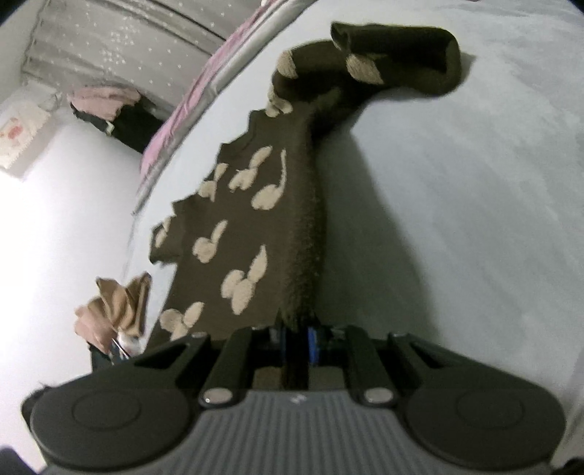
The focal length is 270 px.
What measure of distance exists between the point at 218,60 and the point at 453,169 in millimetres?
1112

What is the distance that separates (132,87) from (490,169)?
2956mm

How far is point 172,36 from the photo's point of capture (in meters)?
1.602

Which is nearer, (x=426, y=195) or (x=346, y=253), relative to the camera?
(x=426, y=195)

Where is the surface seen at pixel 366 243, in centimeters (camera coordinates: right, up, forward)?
(5.9, 0.7, 22.8)

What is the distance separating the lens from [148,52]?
1666mm

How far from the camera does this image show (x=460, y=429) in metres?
0.039

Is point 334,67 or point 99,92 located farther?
point 99,92

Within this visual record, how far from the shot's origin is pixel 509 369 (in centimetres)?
11.4

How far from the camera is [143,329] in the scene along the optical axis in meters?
0.657

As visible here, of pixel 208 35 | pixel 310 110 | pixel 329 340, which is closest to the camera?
pixel 329 340

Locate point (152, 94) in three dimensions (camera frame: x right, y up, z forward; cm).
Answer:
(-143.7, 155.4, 205.8)

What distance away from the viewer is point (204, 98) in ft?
3.230

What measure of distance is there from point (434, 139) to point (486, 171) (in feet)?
0.206

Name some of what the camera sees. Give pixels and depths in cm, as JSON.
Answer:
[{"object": "tan garment", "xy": [120, 303], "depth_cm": 75.0}]

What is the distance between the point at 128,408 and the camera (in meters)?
0.045

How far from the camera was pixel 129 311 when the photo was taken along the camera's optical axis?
0.725 m

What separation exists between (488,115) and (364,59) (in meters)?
0.137
